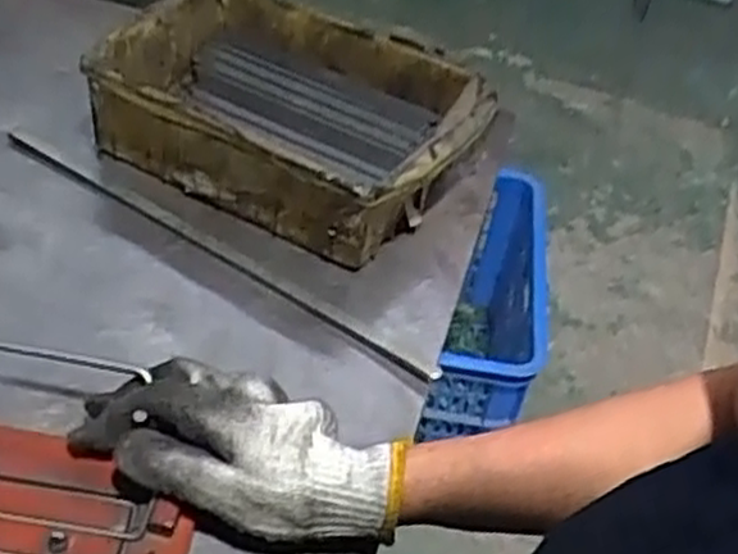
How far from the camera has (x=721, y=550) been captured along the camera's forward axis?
0.27 m

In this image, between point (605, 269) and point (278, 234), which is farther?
point (605, 269)

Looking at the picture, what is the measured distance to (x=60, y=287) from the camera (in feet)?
2.00

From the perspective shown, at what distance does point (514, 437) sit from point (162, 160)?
1.085ft

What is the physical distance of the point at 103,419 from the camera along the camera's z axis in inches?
19.33

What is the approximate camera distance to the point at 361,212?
1.963 feet

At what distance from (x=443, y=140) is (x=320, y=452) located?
0.818 ft

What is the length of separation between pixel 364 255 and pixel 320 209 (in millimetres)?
46

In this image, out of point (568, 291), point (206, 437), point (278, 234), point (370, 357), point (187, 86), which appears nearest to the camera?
point (206, 437)

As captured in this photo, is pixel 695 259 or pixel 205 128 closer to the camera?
pixel 205 128

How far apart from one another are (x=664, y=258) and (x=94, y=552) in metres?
1.48

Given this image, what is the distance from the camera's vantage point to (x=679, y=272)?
1.74m

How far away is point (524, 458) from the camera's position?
18.77 inches

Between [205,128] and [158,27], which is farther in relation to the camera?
[158,27]

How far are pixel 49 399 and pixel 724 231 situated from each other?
1.56 metres

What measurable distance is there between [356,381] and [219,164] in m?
0.18

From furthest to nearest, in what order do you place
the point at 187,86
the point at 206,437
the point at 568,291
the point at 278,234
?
the point at 568,291 > the point at 187,86 > the point at 278,234 > the point at 206,437

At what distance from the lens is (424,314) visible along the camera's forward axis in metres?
0.63

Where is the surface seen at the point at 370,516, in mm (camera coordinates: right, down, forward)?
(1, 119, 476)

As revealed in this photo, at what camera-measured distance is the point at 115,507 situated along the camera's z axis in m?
0.49

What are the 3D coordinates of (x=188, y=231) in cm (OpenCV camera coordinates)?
(-12.3, -3.1, 65.5)

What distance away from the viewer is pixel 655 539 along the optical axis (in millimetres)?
298

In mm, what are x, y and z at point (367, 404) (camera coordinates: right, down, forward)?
(-1, 76, 572)
